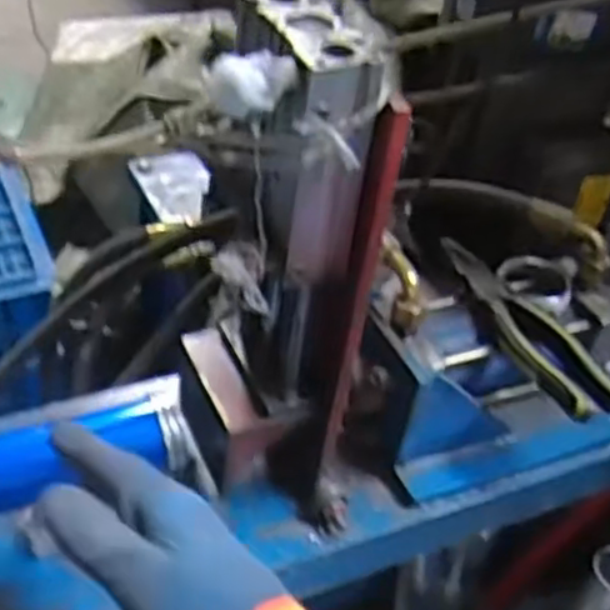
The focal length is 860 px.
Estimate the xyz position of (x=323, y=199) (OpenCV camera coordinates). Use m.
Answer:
(0.009, -0.056, 0.459)

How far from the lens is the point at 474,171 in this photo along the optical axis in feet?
2.76

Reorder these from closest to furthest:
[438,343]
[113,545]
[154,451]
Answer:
[113,545] < [154,451] < [438,343]

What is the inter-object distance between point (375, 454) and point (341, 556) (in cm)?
7.9

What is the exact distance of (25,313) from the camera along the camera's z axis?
38.46 inches

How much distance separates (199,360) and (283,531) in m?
0.14

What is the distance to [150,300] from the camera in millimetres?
1058

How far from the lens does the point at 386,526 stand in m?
0.61

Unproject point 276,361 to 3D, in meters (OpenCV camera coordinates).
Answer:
(-0.018, 0.037, 0.559)

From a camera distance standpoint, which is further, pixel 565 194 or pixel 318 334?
pixel 565 194

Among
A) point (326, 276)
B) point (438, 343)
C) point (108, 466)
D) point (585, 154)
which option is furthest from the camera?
point (585, 154)

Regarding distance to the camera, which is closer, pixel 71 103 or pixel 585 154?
pixel 585 154

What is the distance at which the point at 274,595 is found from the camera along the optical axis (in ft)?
1.27

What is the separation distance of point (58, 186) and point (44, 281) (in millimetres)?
486

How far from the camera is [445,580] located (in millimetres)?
958

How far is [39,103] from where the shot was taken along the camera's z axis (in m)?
1.50

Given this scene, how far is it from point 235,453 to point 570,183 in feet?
1.34

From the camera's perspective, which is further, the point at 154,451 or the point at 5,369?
the point at 5,369

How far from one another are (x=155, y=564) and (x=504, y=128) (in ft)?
1.91

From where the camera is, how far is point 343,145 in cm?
42.6

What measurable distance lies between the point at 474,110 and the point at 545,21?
0.10m

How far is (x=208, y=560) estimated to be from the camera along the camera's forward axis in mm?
380

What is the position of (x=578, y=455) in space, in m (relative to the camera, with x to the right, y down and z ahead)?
(0.214, 0.119, 0.684)
